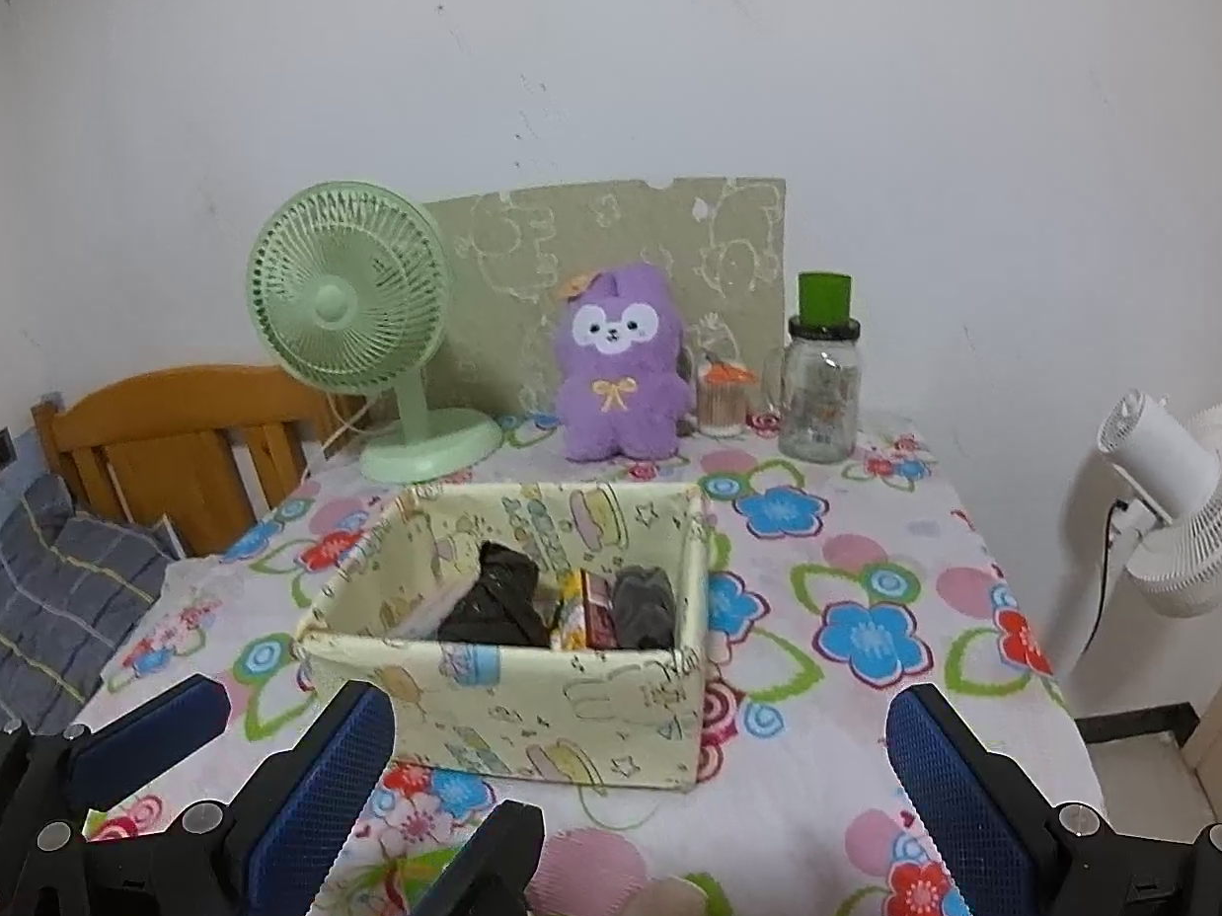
Knock the green desk fan into the green lid: which way does the green lid go on camera, left or right?

Right.

As a shutter curtain closes across the frame starting from the right, which is hidden last, the green desk fan or the purple plush toy?

The green desk fan.

Sorting the image centre and the green lid by x descending, which comes first, the centre or the object?

The object.

